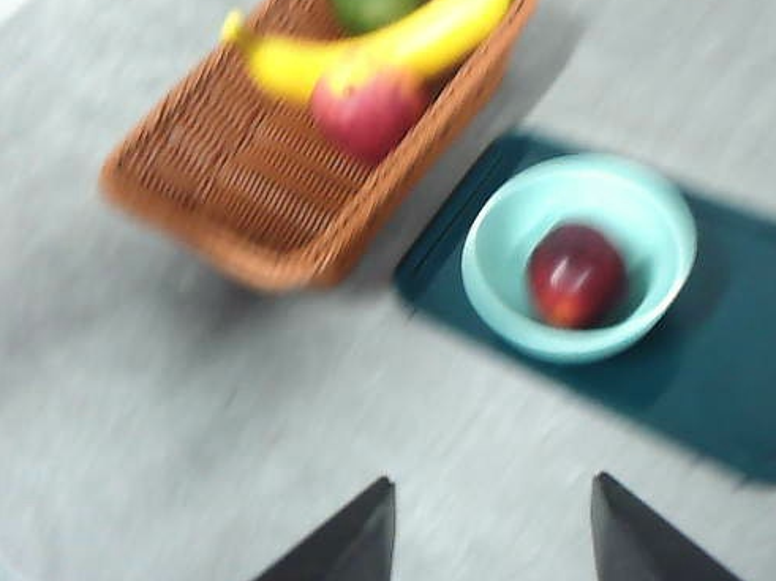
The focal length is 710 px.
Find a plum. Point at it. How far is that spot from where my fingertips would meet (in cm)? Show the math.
Where the fingertips would meet: at (495, 498), depth ≈ 12.3 cm
Plum: at (577, 275), depth ≈ 37.6 cm
Ahead = object depth − fingertip depth = 37.6 − 12.3 = 25.3 cm
Right of the fingertips ≈ 4.5 cm
Down from the fingertips ≈ -5.7 cm
Total distance = √(ahead² + right² + down²) = √(25.3² + 4.5² + (-5.7)²) = 26.3 cm
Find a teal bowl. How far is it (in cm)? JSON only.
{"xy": [651, 221], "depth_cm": 40.5}
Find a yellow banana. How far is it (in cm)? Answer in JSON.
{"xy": [399, 38], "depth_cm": 49.4}
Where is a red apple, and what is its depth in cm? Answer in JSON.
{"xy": [367, 106], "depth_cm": 44.9}
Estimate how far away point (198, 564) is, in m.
0.396
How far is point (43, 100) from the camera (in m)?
0.620
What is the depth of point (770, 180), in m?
0.456
